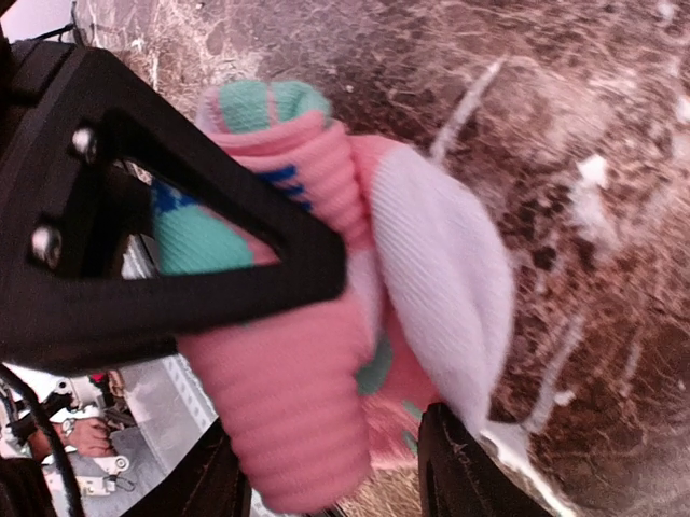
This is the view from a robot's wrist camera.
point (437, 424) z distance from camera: 8.7 centimeters
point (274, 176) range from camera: 7.8 centimeters
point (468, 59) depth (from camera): 7.4 centimeters
